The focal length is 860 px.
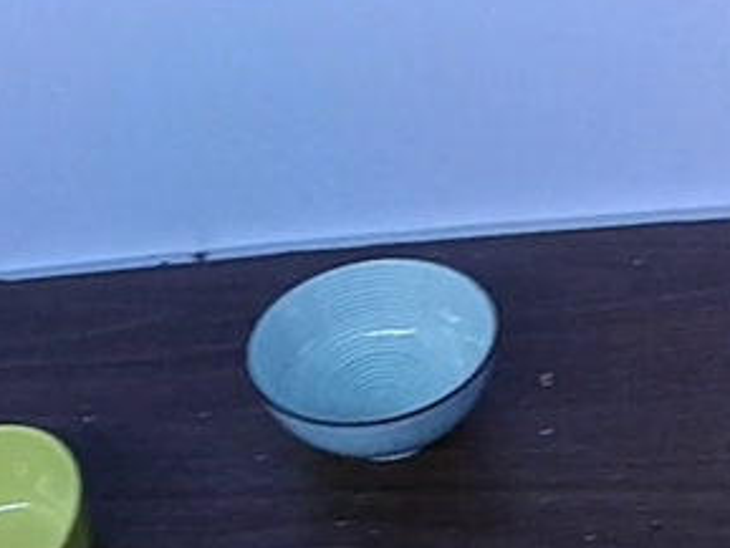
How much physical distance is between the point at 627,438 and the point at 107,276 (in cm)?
35.7

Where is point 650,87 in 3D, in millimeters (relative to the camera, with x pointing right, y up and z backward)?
(172, 114, -492)

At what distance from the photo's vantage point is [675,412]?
383 millimetres

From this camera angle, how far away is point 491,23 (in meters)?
0.480

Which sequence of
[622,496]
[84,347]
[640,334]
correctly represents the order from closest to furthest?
1. [622,496]
2. [640,334]
3. [84,347]

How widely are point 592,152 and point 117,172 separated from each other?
0.311 metres

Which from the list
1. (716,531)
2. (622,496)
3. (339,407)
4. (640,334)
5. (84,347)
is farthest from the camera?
(84,347)

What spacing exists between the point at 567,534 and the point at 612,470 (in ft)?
0.132

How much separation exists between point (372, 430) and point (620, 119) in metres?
0.279

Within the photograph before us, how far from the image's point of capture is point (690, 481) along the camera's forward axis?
13.77 inches

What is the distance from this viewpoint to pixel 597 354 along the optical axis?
16.76 inches

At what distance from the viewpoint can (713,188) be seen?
527 mm

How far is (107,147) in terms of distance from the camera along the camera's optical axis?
0.549 m

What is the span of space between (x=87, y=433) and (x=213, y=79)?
0.737ft

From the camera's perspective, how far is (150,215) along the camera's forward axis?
0.578 metres

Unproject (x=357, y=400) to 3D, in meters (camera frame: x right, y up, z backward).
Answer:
(-0.004, -0.060, -0.405)

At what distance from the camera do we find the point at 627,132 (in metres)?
0.512

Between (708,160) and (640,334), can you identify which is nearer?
(640,334)

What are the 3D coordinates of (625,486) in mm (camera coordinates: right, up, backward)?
(113, -92, -355)

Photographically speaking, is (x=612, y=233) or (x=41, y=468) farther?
(x=612, y=233)

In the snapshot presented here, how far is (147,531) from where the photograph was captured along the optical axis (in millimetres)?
379

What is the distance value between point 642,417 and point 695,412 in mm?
26
